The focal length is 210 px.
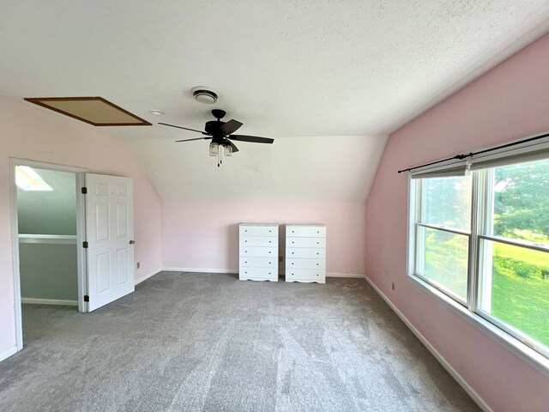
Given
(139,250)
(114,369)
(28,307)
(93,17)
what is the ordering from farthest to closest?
(139,250) > (28,307) > (114,369) > (93,17)

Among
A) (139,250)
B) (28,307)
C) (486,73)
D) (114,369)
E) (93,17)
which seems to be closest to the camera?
(93,17)

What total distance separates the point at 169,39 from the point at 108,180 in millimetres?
2683

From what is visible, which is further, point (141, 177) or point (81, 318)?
point (141, 177)

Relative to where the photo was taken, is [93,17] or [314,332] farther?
[314,332]

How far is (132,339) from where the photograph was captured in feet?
7.70

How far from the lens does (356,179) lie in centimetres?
393

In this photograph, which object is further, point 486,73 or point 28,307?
point 28,307

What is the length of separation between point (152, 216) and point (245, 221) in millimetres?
1895

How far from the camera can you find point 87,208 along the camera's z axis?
114 inches

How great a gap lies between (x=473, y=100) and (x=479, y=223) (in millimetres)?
992

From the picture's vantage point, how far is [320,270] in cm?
406

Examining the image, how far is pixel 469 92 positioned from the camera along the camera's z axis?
177cm

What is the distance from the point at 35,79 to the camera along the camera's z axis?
1.74m

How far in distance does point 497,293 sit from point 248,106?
268 cm

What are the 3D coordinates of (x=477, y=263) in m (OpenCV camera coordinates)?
(1.64, 0.46, 1.74)

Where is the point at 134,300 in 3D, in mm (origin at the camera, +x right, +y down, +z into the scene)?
(-2125, 1436, 3250)

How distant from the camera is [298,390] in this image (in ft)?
5.69

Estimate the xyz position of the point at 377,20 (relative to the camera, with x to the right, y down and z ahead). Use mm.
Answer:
(548, -993, 1146)

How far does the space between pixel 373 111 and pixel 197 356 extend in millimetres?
3126

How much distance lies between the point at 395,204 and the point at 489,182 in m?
1.37

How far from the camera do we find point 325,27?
1194mm

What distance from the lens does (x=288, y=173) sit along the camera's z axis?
391cm
